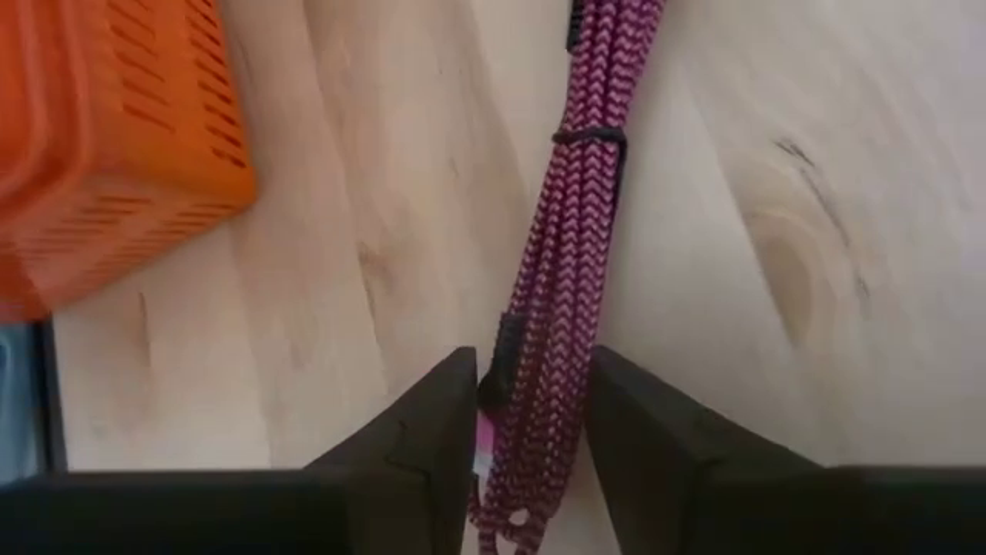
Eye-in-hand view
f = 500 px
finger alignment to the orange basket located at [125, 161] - left by 3.5 in, up by 1.7 in
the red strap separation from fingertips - 0.8 in
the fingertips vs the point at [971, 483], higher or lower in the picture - higher
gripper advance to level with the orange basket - 0.5 in
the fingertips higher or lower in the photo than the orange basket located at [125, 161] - lower
